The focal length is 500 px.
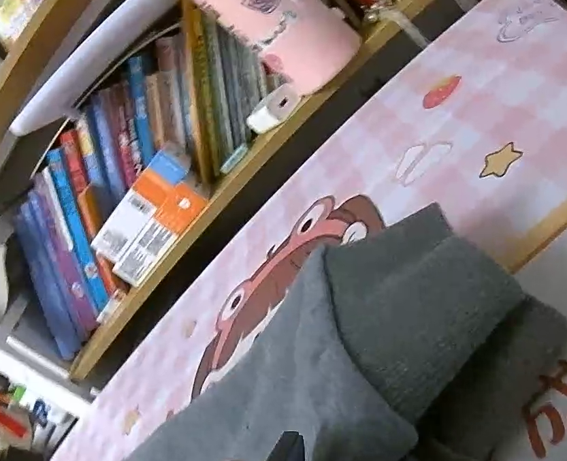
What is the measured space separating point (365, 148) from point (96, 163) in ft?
1.193

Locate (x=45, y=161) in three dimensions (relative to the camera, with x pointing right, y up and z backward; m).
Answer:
(-0.311, 0.101, -0.612)

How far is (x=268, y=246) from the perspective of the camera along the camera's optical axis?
44.6 cm

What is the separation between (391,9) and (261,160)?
21.3 centimetres

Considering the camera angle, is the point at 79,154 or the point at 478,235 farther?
the point at 79,154

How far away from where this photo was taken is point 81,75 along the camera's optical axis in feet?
1.597

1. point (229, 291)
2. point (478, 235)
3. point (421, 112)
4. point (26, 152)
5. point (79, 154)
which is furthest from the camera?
point (26, 152)

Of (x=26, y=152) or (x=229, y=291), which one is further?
(x=26, y=152)

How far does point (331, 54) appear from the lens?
47.7 centimetres

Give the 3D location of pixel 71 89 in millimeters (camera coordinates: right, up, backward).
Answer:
(-229, 159, -504)

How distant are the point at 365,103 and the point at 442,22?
0.121 meters

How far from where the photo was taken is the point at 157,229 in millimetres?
586

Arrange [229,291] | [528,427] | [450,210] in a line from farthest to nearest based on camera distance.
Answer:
[229,291], [450,210], [528,427]

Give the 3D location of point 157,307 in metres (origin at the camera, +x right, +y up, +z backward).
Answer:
(-0.173, -0.100, -0.674)

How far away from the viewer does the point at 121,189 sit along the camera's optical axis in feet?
2.050

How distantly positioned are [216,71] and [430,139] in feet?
1.054

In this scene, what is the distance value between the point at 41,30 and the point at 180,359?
1.260ft

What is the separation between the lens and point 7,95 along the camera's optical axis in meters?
0.529

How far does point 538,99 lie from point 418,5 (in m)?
0.268

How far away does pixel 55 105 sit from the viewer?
497 millimetres

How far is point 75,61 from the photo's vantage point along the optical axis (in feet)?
1.488

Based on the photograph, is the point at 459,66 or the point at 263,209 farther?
the point at 263,209

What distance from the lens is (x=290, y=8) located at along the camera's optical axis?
0.457 meters
